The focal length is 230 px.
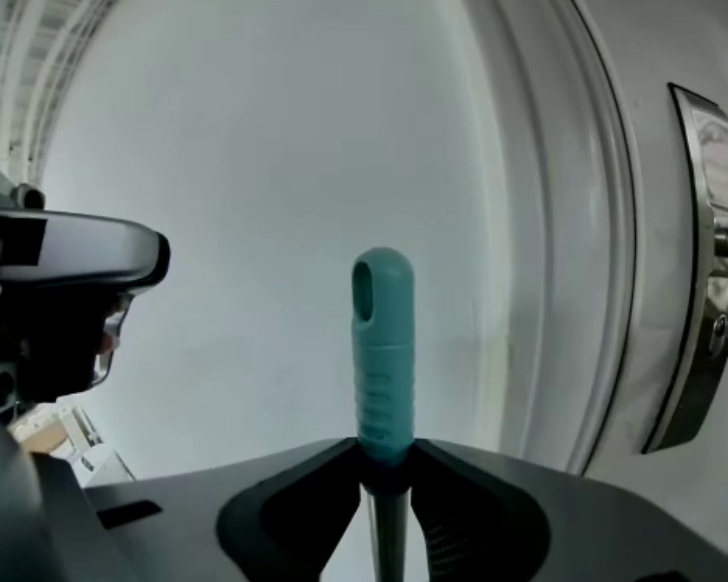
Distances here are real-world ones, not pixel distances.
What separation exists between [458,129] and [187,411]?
17.17 inches

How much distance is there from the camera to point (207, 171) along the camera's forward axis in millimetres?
208

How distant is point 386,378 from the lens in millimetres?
84

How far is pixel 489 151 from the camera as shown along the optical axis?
0.398ft

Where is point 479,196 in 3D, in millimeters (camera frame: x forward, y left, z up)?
(138, -74, 63)

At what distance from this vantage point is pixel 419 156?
14.7cm

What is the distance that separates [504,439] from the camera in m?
0.139

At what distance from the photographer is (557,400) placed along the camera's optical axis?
4.89 inches

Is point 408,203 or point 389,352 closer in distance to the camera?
point 389,352

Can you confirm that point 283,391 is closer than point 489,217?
No

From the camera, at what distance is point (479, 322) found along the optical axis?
151mm

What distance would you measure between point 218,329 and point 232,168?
156 mm

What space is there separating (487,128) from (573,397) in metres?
0.194

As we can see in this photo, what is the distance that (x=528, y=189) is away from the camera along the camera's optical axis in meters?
0.104

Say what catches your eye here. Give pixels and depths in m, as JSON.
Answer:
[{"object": "white wall", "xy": [237, 148], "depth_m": 0.193}]

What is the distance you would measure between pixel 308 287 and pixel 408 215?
0.095m

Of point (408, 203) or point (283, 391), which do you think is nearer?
point (408, 203)

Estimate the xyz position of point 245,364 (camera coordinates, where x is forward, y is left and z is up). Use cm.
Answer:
(22.1, 12.2, -7.2)
